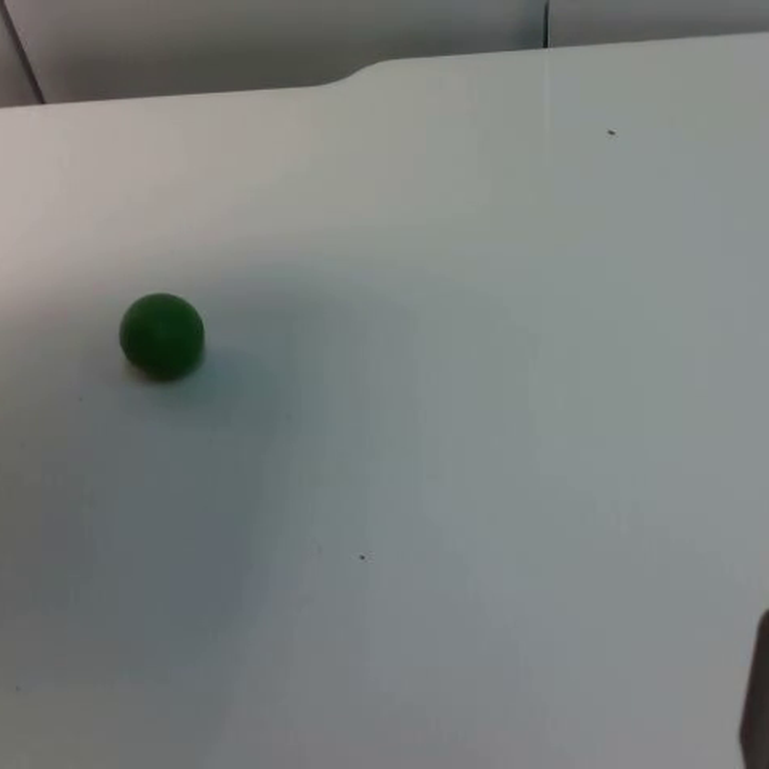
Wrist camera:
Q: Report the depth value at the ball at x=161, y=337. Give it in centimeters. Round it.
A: The ball at x=161, y=337 sits about 50 centimeters away.
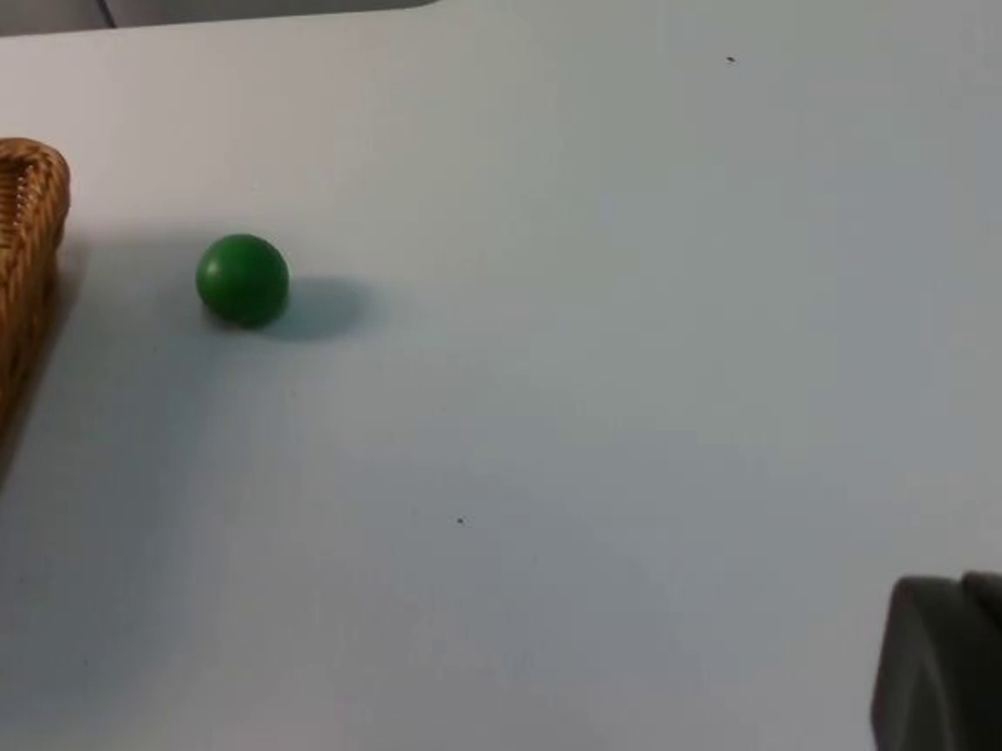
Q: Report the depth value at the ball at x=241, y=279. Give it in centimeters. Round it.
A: The ball at x=241, y=279 sits about 50 centimeters away.
